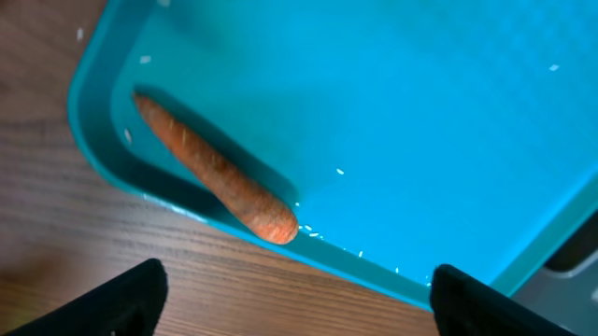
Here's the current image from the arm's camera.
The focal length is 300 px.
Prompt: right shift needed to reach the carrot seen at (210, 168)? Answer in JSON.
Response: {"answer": false}

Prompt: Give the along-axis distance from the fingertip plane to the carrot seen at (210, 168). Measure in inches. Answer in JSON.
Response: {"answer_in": 3.2}

